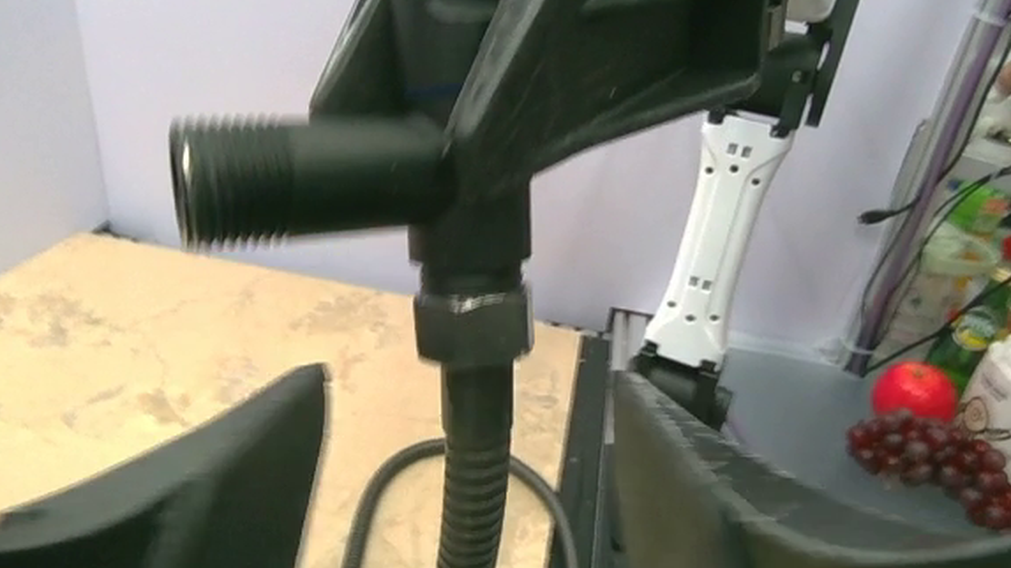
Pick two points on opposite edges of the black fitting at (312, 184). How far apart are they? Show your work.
Actual span ≈ 1.7 cm
Endpoints: (308, 122), (315, 231)
Apparent span = √((315 − 308)² + (231 − 122)²) = 109 px
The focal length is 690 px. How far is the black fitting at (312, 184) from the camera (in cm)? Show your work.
Depth = focal length × actual span ÷ apparent span = 690 × 1.7 ÷ 109 = 10.8 cm
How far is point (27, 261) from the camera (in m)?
0.856
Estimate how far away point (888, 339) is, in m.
0.829
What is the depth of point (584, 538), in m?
0.579
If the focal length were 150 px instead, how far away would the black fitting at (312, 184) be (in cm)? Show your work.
Depth = focal length × actual span ÷ apparent span = 150 × 1.7 ÷ 109 = 2.3 cm
